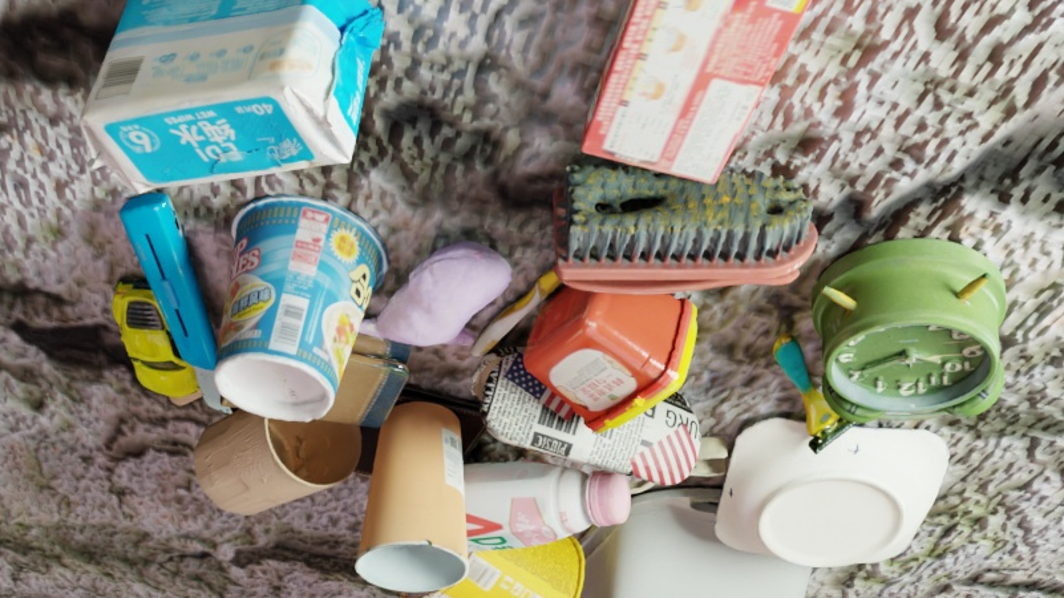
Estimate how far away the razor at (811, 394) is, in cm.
82.5
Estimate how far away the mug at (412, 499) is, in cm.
87.6
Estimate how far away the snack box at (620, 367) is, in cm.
76.5
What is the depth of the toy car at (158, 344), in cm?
84.0
